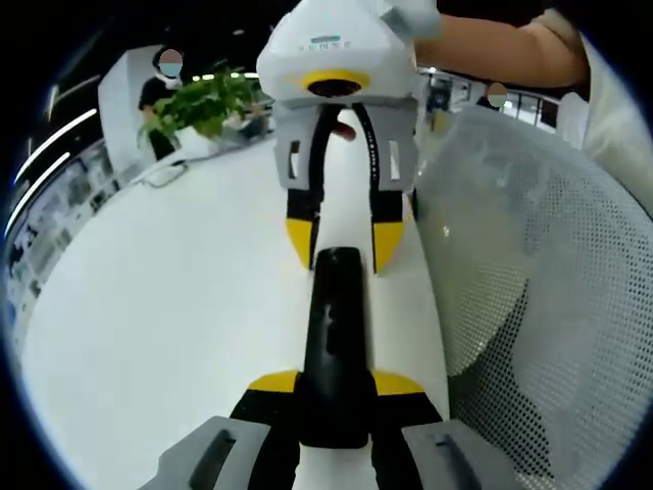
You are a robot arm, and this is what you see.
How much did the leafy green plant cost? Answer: Can't tell from the photo
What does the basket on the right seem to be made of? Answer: Perforated metal or plastic mesh
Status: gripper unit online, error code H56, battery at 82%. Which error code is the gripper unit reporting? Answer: H56
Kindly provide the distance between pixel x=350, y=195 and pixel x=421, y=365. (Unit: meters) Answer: 0.237
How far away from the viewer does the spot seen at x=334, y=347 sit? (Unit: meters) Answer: 0.117
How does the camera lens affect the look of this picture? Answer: It gives a wide fisheye view with curved edges and dark corners.
